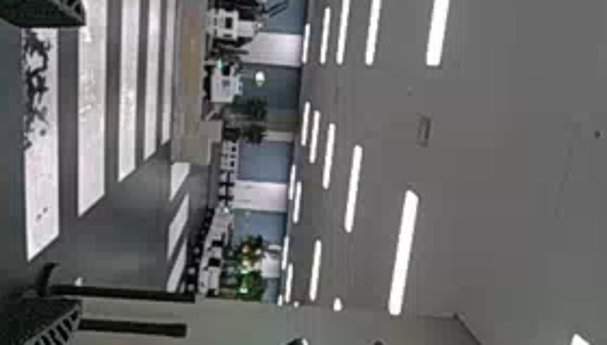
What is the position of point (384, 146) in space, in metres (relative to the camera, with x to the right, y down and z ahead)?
(0.909, -0.300, 5.481)

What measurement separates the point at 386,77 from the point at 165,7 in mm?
2720

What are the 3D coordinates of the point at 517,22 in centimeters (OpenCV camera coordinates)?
(128.0, -90.8, 294.0)

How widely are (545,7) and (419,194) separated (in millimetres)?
1992

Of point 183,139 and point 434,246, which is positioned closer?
point 434,246

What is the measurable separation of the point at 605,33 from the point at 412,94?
251.0cm

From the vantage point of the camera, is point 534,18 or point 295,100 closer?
point 534,18

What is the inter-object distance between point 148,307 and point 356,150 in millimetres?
4294

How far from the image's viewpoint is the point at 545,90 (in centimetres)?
261.6

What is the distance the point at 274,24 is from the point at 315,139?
4825mm

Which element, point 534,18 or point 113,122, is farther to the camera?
point 113,122

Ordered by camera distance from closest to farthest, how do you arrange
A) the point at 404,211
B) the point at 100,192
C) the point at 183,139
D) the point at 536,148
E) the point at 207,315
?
1. the point at 536,148
2. the point at 207,315
3. the point at 100,192
4. the point at 404,211
5. the point at 183,139

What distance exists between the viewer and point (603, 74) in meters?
2.200

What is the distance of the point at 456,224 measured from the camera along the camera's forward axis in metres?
3.526

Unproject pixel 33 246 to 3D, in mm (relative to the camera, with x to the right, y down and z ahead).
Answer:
(-1501, 412, 2483)

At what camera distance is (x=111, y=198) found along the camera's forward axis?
383.0cm

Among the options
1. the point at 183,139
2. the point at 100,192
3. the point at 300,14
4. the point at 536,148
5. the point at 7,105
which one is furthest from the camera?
the point at 300,14

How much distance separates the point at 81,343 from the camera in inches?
99.19

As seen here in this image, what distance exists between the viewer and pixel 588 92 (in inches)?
89.92

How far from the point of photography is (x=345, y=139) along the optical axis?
7649mm

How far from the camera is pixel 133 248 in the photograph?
476.2cm

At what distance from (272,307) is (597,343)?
186.4 cm

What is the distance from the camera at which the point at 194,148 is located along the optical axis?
21.714ft
